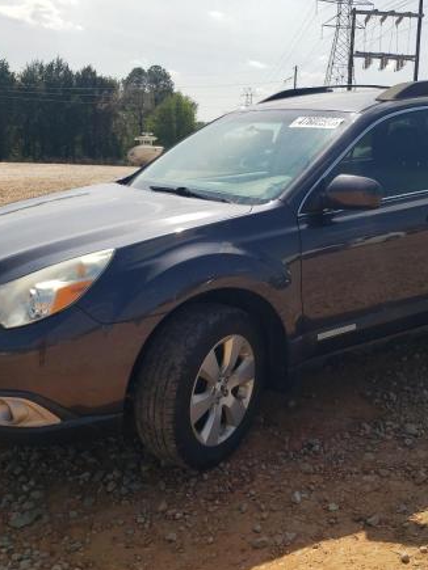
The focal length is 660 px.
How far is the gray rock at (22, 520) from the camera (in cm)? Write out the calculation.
Opposite edges: (8, 521), (40, 516)
Real size: about 13.4 cm
Size in pixels = sqrt((40 - 8)^2 + (521 - 516)^2) = 32 px
Distance from the camera = focal length * real size / size in pixels = 660 * 13.4 / 32 = 276.4 cm
